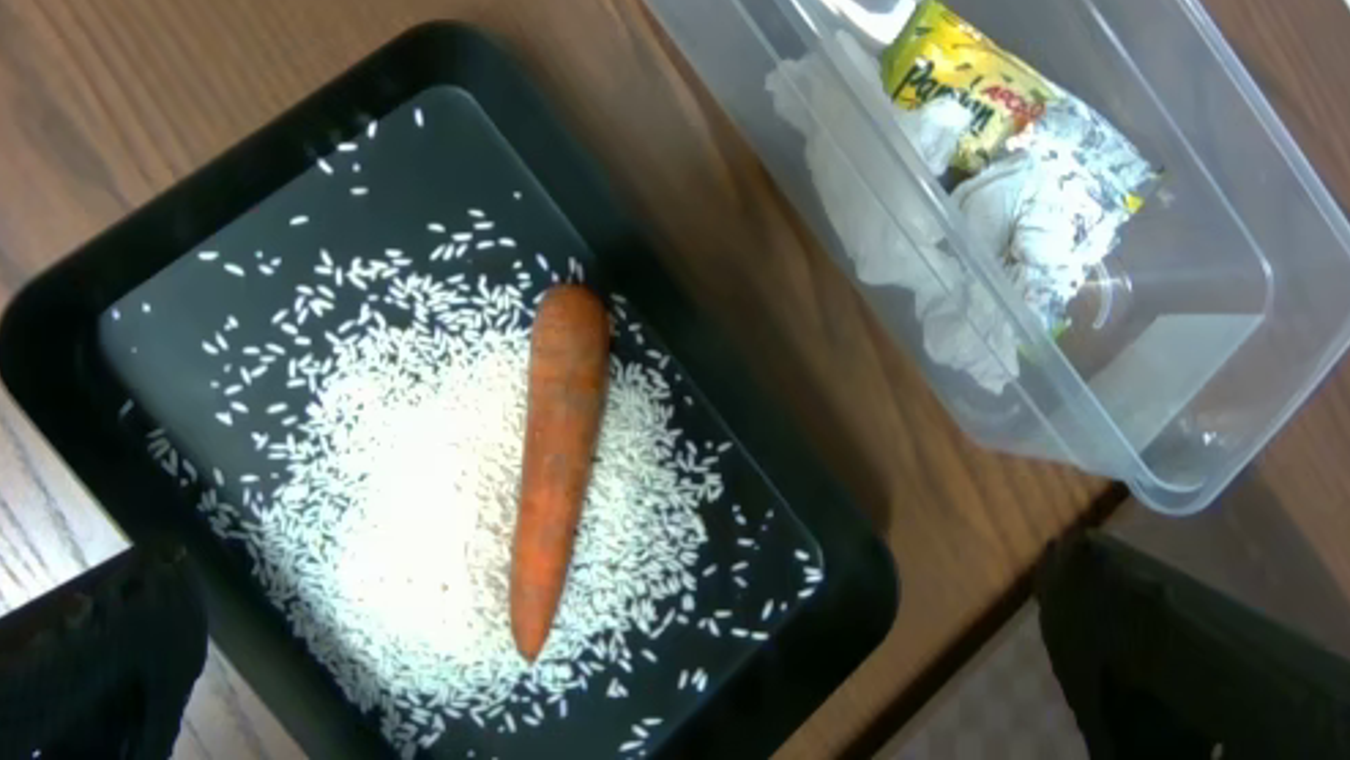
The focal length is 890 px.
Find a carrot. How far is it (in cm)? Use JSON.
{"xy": [569, 334], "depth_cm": 31.1}
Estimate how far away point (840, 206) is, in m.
0.334
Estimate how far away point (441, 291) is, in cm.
32.6
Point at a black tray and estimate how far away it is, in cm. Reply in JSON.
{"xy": [97, 354], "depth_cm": 29.7}
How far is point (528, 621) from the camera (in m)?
0.308
